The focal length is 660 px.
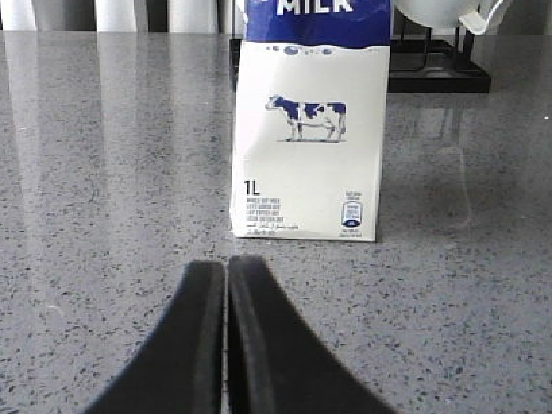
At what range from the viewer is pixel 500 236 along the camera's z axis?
14.51 inches

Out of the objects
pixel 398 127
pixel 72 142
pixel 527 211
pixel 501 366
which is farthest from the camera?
pixel 398 127

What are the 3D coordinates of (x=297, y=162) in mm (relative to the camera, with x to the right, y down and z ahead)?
(11, -22, 328)

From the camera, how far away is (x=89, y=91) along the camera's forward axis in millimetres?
555

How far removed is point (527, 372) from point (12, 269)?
234 mm

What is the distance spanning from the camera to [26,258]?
0.332 meters

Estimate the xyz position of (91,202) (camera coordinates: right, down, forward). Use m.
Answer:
(-0.108, -0.002, 0.383)

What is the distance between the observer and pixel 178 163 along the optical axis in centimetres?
43.3

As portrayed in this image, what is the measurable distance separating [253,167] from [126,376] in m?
0.254

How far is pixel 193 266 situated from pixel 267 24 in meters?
0.203

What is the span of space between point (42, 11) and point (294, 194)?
51.1 centimetres

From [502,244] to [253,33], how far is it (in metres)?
0.175

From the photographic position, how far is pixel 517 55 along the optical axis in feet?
2.278

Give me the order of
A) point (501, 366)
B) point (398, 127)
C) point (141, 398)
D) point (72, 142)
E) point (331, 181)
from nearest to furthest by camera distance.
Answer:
point (141, 398), point (501, 366), point (331, 181), point (72, 142), point (398, 127)

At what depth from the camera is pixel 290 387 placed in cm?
7.6

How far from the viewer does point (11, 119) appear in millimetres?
494

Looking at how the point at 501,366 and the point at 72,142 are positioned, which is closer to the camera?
the point at 501,366

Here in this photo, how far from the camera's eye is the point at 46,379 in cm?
26.2

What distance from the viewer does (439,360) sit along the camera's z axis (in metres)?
0.281

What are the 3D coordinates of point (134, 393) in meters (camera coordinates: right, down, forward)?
(-0.016, 0.020, 0.075)

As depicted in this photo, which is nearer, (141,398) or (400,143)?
(141,398)

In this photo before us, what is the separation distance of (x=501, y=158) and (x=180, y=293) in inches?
15.84

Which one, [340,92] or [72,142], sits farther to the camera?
[72,142]
